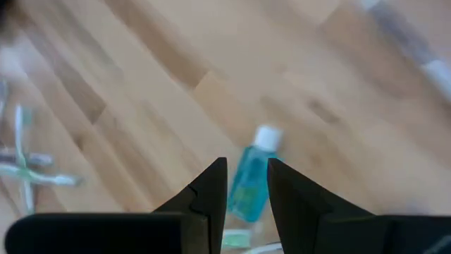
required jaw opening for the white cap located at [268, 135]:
2.2 cm
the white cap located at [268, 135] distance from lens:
20.2 cm
